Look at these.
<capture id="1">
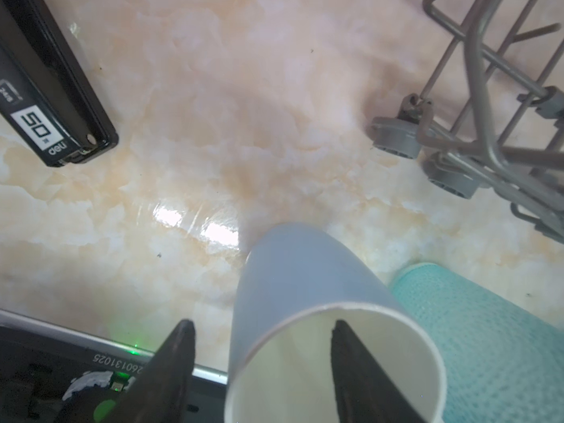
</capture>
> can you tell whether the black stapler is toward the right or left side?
left
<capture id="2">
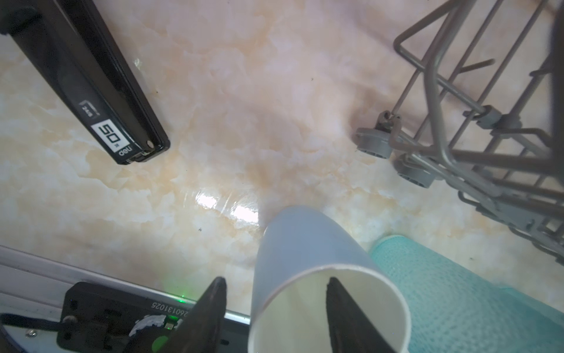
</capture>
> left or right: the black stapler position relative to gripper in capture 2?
left
